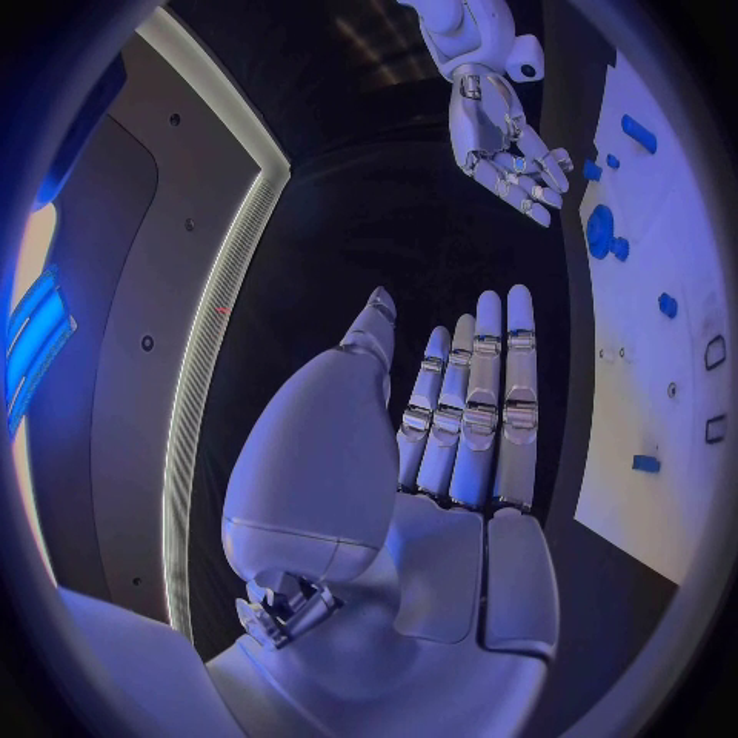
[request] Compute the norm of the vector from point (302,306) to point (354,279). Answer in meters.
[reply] approx. 0.259m
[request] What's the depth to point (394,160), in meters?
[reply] approx. 0.866m
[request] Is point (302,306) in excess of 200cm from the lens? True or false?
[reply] false
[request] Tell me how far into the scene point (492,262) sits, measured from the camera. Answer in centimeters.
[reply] approx. 63.7cm
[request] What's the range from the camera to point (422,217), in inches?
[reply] approx. 30.0in
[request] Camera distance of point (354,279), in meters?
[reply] approx. 0.820m
